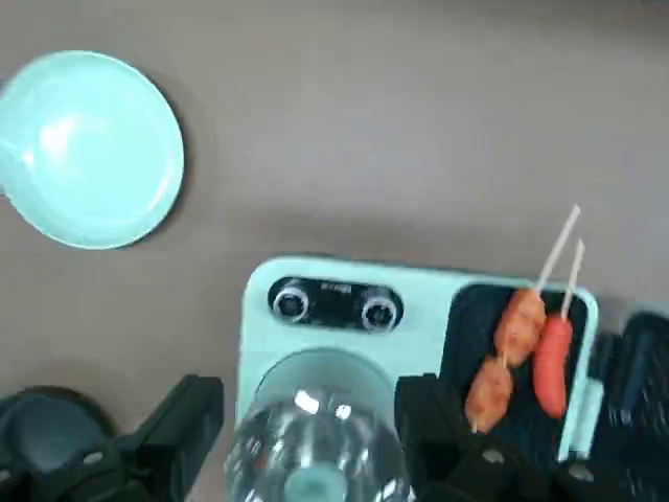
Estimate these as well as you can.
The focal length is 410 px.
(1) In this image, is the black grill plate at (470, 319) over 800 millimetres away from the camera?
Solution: no
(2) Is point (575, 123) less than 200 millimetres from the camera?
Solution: no
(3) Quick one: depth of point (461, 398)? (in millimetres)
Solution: roughly 416 millimetres
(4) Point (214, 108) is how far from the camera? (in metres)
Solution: roughly 0.426 metres
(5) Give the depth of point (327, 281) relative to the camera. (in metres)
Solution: roughly 0.398 metres
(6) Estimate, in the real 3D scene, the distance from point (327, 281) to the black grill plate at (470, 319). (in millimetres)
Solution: roughly 148 millimetres
